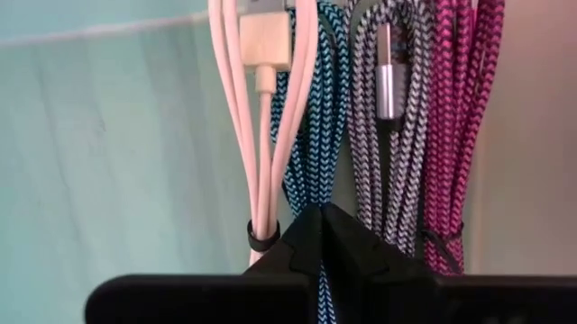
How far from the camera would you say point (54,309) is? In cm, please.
Roughly 15.3 cm

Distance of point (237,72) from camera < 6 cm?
No

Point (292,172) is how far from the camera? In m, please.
Roughly 0.112 m

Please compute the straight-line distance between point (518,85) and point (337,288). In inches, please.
Roughly 3.6 in

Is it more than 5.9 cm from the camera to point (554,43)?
Yes

